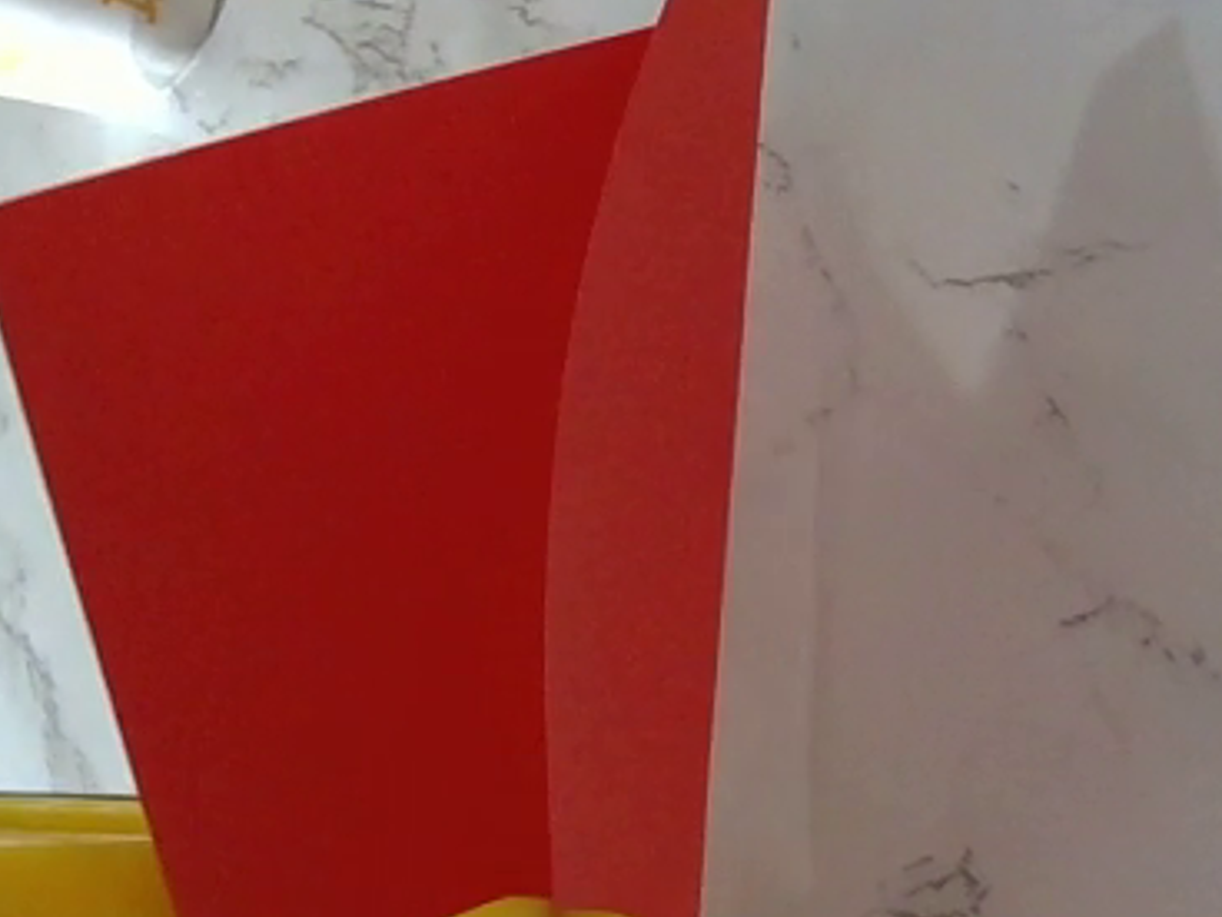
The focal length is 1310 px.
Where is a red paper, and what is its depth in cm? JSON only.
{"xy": [383, 370], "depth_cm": 13.5}
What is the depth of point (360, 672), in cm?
13.1
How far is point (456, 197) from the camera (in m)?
0.135
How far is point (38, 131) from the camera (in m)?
0.361
